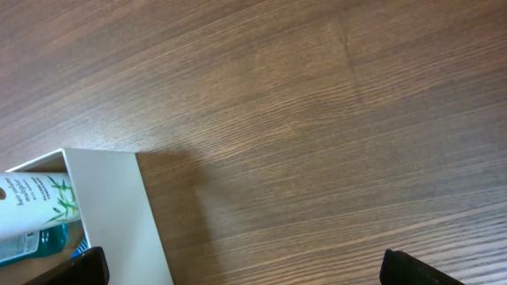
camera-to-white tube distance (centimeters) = 22
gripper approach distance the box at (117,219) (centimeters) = 15
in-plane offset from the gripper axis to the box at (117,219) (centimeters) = left: 13; down: 9
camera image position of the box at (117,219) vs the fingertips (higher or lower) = higher
